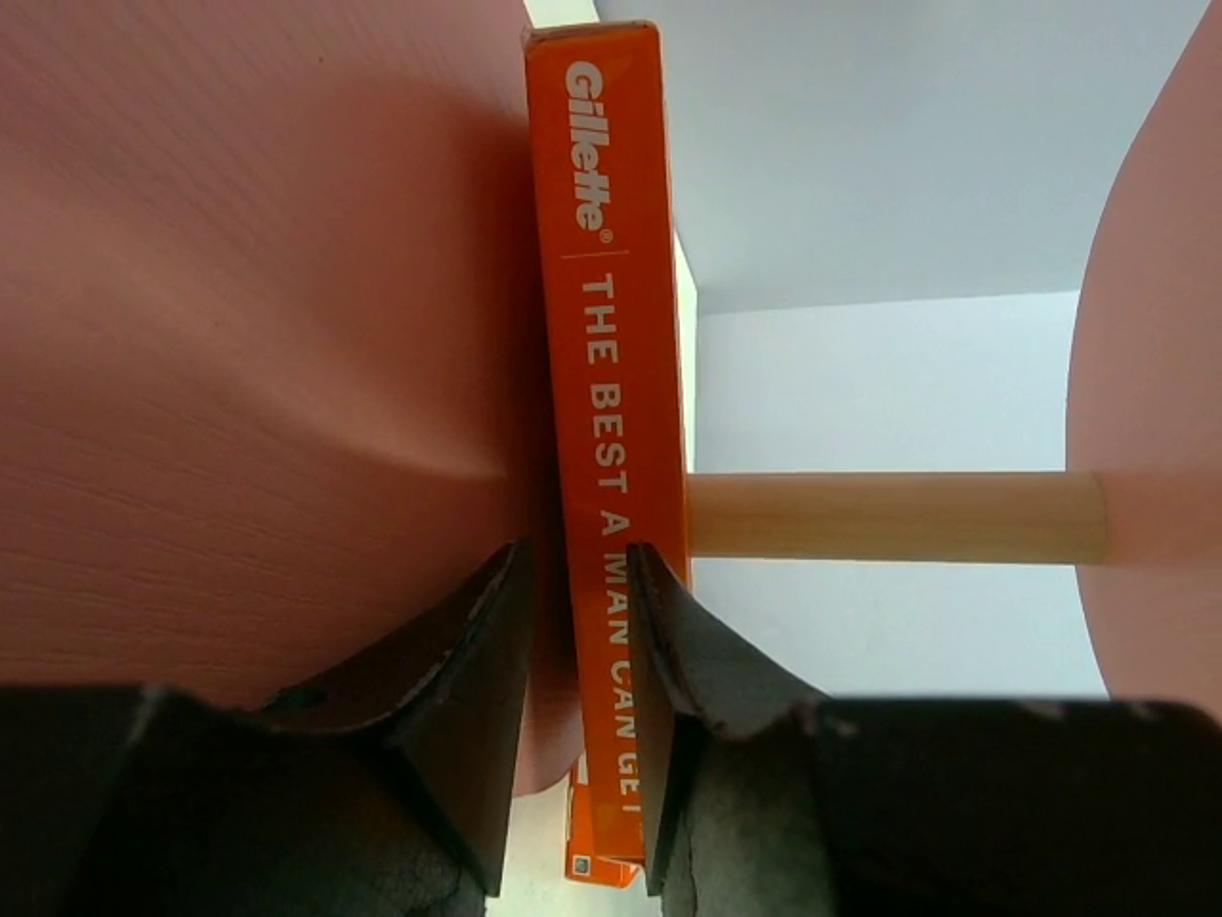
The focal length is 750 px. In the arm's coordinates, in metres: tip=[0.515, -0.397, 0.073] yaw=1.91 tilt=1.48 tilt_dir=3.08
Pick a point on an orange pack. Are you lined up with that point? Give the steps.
Orange pack: pixel (592, 75)
Going straight down, the gripper lands at: (489, 555)
Gap right in the image ≈ -0.037 m, ignoring height (the point only appears right of the landing spot because of the viewpoint)
Gap up in the image ≈ 0.080 m
Image right, in the arm's axes = (cos(yaw), sin(yaw)) = (cos(1.91), sin(1.91)) = (-0.333, 0.943)
Image up, in the arm's axes = (-sin(yaw), cos(yaw)) = (-0.943, -0.333)
Move = gap right * image right + gap up * image up = -0.037 * (-0.333, 0.943) + 0.080 * (-0.943, -0.333) = (-0.063, -0.062) m
Goal = tip + move = (0.515, -0.397) + (-0.063, -0.062) = (0.452, -0.459) m
Distance to move = sqrt((-0.063)^2 + (-0.062)^2) = 0.088 m
Lined up (within 0.02 m)? 0.088 >= 0.02, so no
